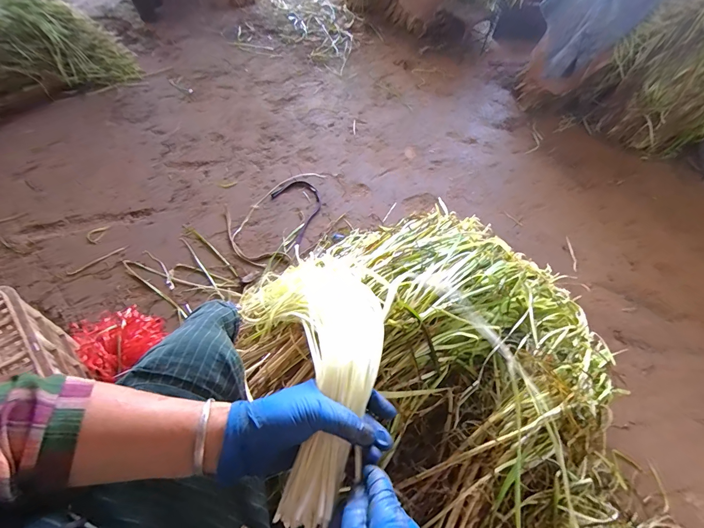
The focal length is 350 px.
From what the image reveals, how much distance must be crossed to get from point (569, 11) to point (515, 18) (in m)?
0.738

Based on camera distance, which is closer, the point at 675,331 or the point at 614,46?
the point at 675,331

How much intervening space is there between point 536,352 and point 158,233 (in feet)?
3.243

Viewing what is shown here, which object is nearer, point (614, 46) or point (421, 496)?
point (421, 496)

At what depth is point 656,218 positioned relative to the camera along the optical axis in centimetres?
126.9

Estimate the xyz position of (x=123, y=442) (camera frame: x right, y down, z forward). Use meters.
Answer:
(-0.179, 0.140, 0.275)

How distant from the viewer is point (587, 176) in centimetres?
138.2

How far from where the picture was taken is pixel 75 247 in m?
0.960

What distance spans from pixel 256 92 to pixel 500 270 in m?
1.388

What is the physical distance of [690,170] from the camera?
4.773 feet

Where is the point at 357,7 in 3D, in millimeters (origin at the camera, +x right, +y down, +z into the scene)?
(38, -1634, 2239)

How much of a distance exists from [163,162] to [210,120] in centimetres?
29.6

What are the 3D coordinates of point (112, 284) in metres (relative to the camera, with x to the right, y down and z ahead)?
(-0.614, 0.052, 0.904)

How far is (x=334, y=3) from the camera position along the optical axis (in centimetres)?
224.4

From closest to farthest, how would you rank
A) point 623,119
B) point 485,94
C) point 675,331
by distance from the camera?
point 675,331 → point 623,119 → point 485,94

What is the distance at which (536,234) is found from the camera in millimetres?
1173

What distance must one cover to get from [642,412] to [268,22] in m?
2.323

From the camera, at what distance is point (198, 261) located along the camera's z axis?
979 millimetres

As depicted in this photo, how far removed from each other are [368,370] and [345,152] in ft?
3.722

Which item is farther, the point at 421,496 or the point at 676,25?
the point at 676,25

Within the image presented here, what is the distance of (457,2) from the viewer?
6.052 feet

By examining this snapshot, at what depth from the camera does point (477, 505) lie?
1.422 ft

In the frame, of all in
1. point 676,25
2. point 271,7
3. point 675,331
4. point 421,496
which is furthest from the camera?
point 271,7
